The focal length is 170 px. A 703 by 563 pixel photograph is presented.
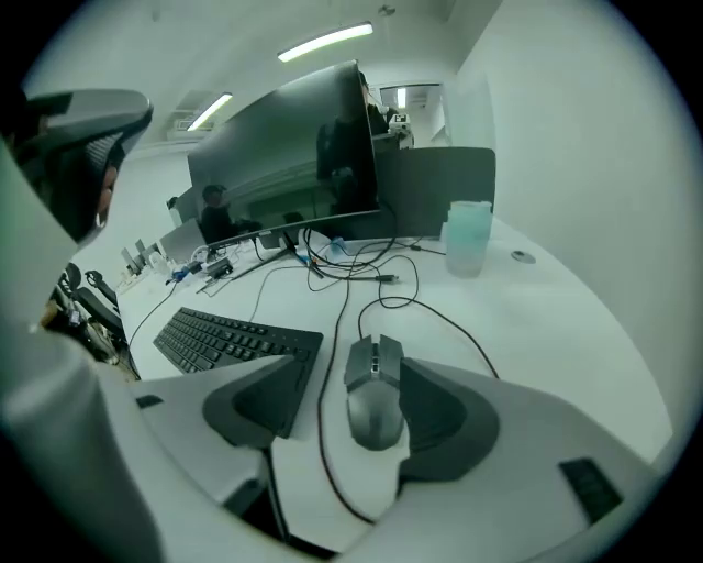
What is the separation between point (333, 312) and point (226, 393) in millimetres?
234

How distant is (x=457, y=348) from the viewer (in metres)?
0.183

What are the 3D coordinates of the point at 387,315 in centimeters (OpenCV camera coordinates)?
(5.6, 5.6, 25.4)

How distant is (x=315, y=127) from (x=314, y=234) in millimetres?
265

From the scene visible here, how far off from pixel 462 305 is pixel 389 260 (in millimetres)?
201

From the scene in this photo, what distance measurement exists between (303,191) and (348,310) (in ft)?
0.924

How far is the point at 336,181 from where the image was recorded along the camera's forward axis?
0.322 meters

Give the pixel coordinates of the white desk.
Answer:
(549, 318)

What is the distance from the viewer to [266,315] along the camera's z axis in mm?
303

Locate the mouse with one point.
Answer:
(374, 403)

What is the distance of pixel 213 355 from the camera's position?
18.7cm

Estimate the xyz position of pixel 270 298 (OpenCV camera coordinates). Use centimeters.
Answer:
(-18.0, 4.3, 34.5)

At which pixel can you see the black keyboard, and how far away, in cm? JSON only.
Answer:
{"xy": [224, 339], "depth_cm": 21.4}

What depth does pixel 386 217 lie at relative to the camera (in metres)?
0.449

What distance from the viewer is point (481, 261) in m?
0.260

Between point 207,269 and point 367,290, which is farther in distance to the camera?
point 207,269

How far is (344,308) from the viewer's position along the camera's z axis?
282mm

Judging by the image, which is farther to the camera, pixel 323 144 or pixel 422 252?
pixel 422 252

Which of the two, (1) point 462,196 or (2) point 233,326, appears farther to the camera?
(1) point 462,196

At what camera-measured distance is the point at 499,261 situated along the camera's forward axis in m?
0.309
